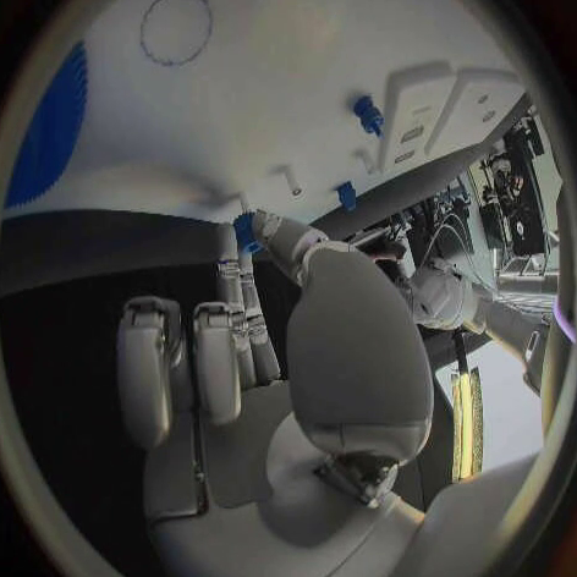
Distance between the spot at [391, 159] and the spot at [308, 120] please
A. 6 cm
B. 12 cm
B. 12 cm
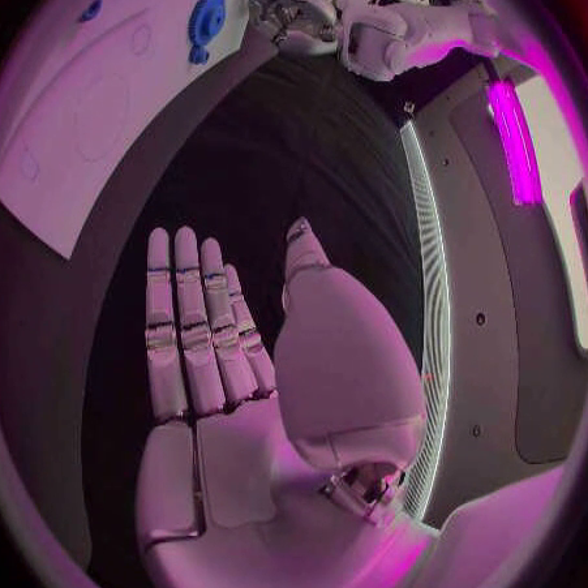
Distance between the spot at [386, 271] and the spot at [318, 222] please
A. 50 cm
B. 97 cm
A. 50 cm
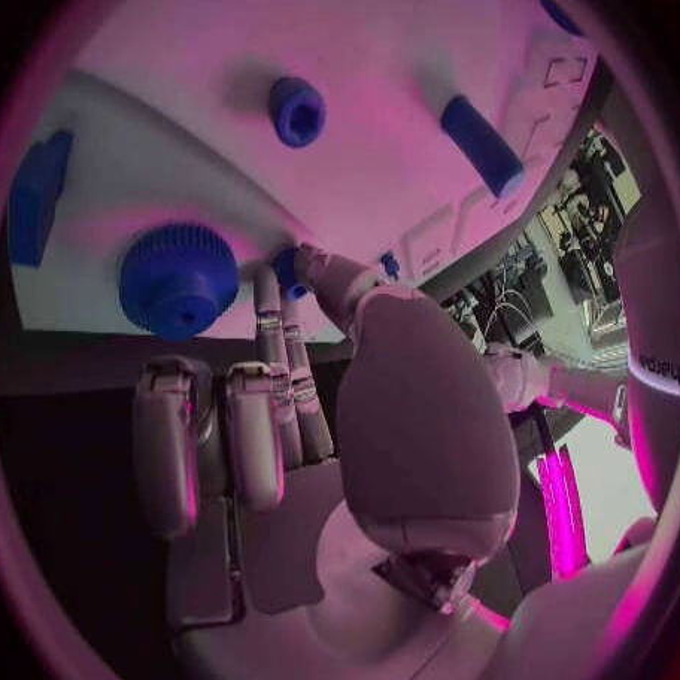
Distance between the spot at [392, 252] and the spot at [179, 303] please
A. 17 cm
B. 10 cm
A. 17 cm
